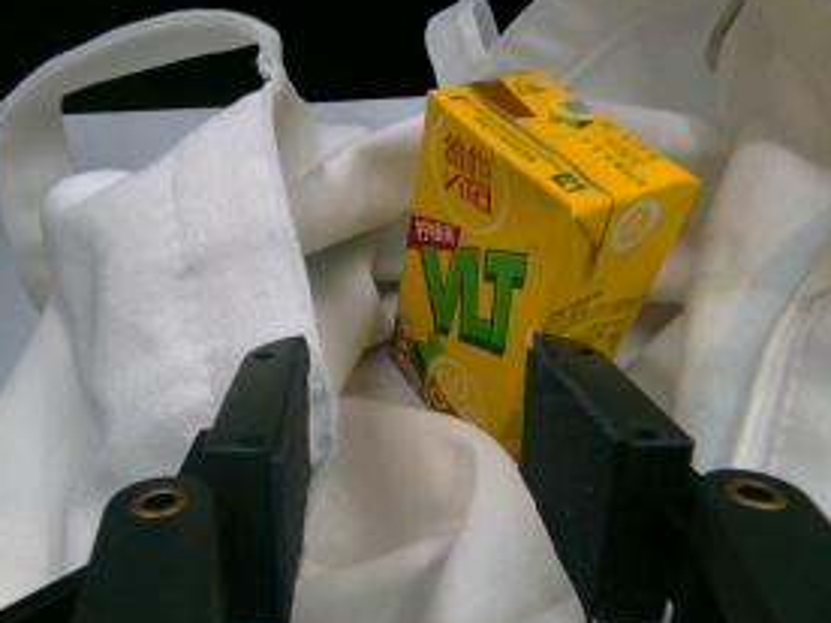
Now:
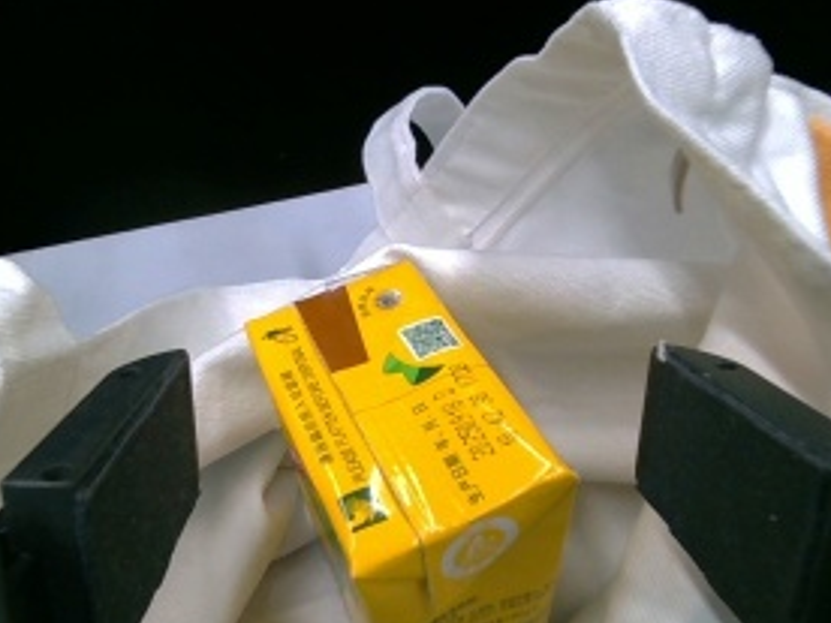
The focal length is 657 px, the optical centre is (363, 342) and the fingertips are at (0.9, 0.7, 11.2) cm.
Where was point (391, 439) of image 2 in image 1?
[572, 153]
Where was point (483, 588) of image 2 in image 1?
[613, 279]
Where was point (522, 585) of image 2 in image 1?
[630, 289]
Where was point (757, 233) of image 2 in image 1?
[799, 27]
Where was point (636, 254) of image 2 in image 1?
[669, 110]
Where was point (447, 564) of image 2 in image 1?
[616, 232]
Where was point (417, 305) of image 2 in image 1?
[559, 91]
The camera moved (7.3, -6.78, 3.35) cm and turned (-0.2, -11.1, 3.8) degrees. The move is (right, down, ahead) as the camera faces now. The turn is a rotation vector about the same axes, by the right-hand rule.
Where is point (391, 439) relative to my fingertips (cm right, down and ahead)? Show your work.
Same point in image 1: (572, 153)
Lens distortion: small
Without the rotation = (572, 153) rotated by (0.2, 11.1, -3.8) degrees = (709, 115)
Shift in y = 115 - 439 = -324 px
Pixels from centre = 115 - 342 = -227 px
Depth = (focal length * move down - pixels from centre * move ahead) / shift = (657 * (-6.78) - (-227) * 3.35) / (-324) = (-4454.46 - (-760.45)) / (-324) = -3694.01 / (-324) = 11.4 cm
Right of the camera = (x - centre x) * depth / focal length = (391 - 363) * 11.4 / 657 = 0.5 cm
Down from the camera = (y - centre y) * depth / focal length = (439 - 342) * 11.4 / 657 = 1.7 cm
From the fingertips = (right, down, depth) - fingertips = (0.5, 1.7, 11.4) - (0.9, 0.7, 11.2) = (-0.4, 1.0, 0.2) cm
Would the fingertips close on that exact spot? maybe
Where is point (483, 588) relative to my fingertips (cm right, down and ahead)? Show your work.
Same point in image 1: (613, 279)
Lens distortion: small
Without the rotation = (613, 279) rotated by (0.2, 11.1, -3.8) degrees = (767, 248)
Shift in y = 248 - 588 = -340 px
Pixels from centre = 248 - 342 = -94 px
Depth = (focal length * move down - pixels from centre * move ahead) / shift = (657 * (-6.78) - (-94) * 3.35) / (-340) = (-4454.46 - (-314.9)) / (-340) = -4139.56 / (-340) = 12.2 cm
Right of the camera = (x - centre x) * depth / focal length = (483 - 363) * 12.2 / 657 = 2.2 cm
Down from the camera = (y - centre y) * depth / focal length = (588 - 342) * 12.2 / 657 = 4.6 cm
From the fingertips = (right, down, depth) - fingertips = (2.2, 4.6, 12.2) - (0.9, 0.7, 11.2) = (1.3, 3.9, 1.0) cm
Would the fingertips close on that exact spot? no
